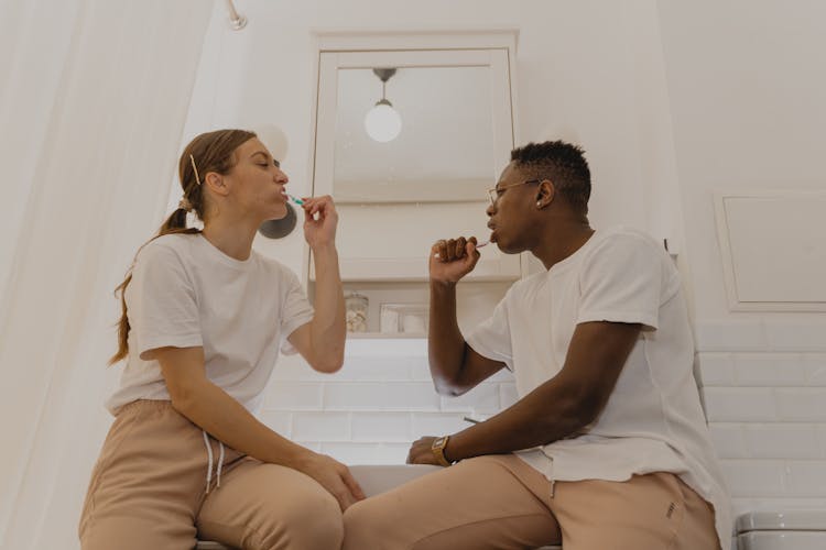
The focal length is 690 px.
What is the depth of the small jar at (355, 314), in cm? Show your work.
Edges: (356, 291), (359, 333)
True size ~ 10.7 cm
Apparent size = sqrt((359 - 356)**2 + (333 - 291)**2) = 42 px
Depth = focal length * true size / apparent size = 690 * 10.7 / 42 = 175.8 cm
